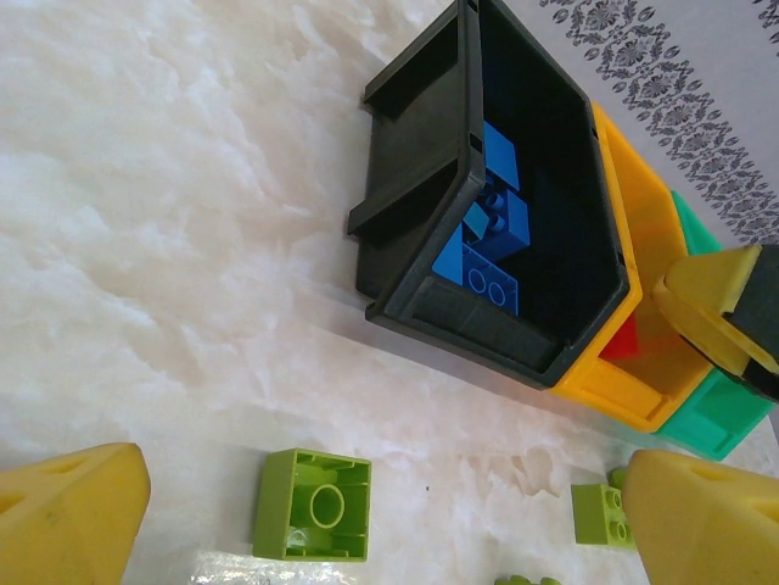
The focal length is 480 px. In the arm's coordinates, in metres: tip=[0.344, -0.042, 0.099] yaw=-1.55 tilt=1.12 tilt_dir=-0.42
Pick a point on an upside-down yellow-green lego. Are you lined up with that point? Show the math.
Upside-down yellow-green lego: pixel (312, 503)
Spot straight below the gripper: (203, 500)
Offset right in the image ~ 0.026 m
Offset up in the image ~ -0.001 m
Image right, in the arm's axes = (cos(yaw), sin(yaw)) = (cos(-1.55), sin(-1.55)) = (0.021, -1.000)
Image up, in the arm's axes = (-sin(yaw), cos(yaw)) = (1.000, 0.021)
Move = offset right * image right + offset up * image up = 0.026 * (0.021, -1.000) + (-0.001) * (1.000, 0.021) = (0.000, -0.026) m
Goal = tip + move = (0.344, -0.042) + (0.000, -0.026) = (0.344, -0.068) m
Length of the move = sqrt(0.000**2 + (-0.026)**2) = 0.026 m
Lined up (within 0.02 m)? 0.026 >= 0.02, so no
